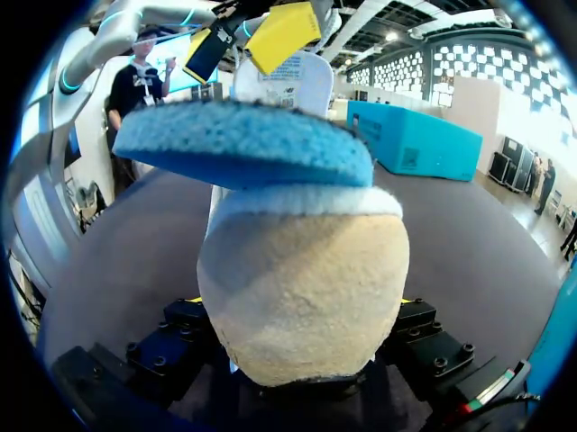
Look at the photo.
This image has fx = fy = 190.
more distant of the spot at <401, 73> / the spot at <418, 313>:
the spot at <401, 73>
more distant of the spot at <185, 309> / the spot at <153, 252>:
the spot at <153, 252>
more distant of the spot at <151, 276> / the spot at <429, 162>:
the spot at <429, 162>
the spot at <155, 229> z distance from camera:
209 millimeters
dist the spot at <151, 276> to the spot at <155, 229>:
92 millimeters
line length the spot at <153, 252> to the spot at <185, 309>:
167 millimeters
